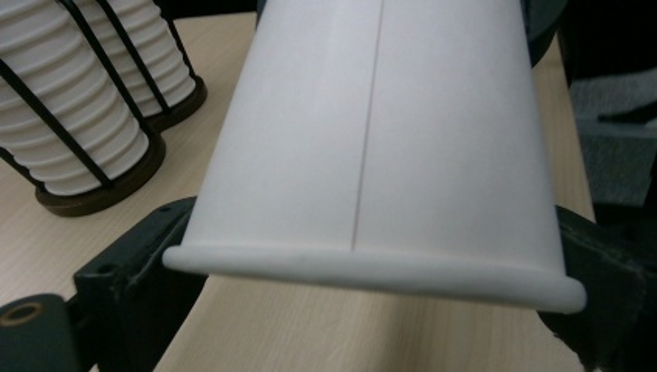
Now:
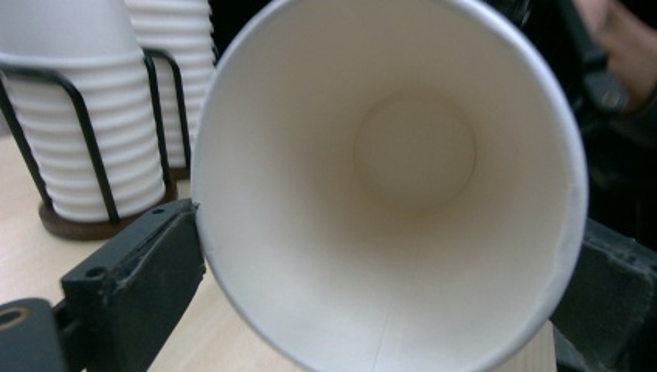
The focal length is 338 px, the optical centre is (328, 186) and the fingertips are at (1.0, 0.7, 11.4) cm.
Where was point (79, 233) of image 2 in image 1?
[80, 206]
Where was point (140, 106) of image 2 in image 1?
[79, 56]
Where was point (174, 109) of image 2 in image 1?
[124, 53]
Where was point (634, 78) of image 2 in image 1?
out of view
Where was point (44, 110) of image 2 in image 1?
out of view
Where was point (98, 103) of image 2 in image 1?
[26, 64]
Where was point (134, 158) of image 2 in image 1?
[98, 117]
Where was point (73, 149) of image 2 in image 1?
[28, 124]
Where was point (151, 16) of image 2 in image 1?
out of view
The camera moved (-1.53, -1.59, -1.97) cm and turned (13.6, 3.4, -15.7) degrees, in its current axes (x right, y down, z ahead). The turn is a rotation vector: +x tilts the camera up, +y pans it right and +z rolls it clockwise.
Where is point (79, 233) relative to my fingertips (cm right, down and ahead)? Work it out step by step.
Match in image 1: (80, 206)
Lens distortion: small
Corrected for the turn = (80, 206) rotated by (-13.6, -3.4, 15.7) degrees = (36, 214)
Shift in x = 36 - 79 = -43 px
Pixels from centre = 36 - 328 = -292 px
Depth = (focal length * move right - pixels from centre * move ahead) / shift = (338 * (-1.53) - (-292) * (-1.97)) / (-43) = (-517.14 - 575.24) / (-43) = -1092.38 / (-43) = 25.4 cm
Right of the camera: about -19.0 cm
Down from the camera: about 3.5 cm
Offset = (right, down, depth) - fingertips = (-19.0, 3.5, 25.4) - (1.0, 0.7, 11.4) = (-20.0, 2.8, 14.0) cm
Between the fingers? no
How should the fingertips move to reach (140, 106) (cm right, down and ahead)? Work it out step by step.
Match in image 1: (79, 56)
Lens distortion: small
Corrected for the turn = (79, 56) rotated by (-13.6, -3.4, 15.7) degrees = (102, 77)
Shift in x = 102 - 140 = -38 px
Pixels from centre = 102 - 328 = -226 px
Depth = (focal length * move right - pixels from centre * move ahead) / shift = (338 * (-1.53) - (-226) * (-1.97)) / (-38) = (-517.14 - 445.22) / (-38) = -962.36 / (-38) = 25.3 cm
Right of the camera: about -14.3 cm
Down from the camera: about -6.1 cm
Offset = (right, down, depth) - fingertips = (-14.3, -6.1, 25.3) - (1.0, 0.7, 11.4) = (-15.3, -6.8, 13.9) cm
Between the fingers? no
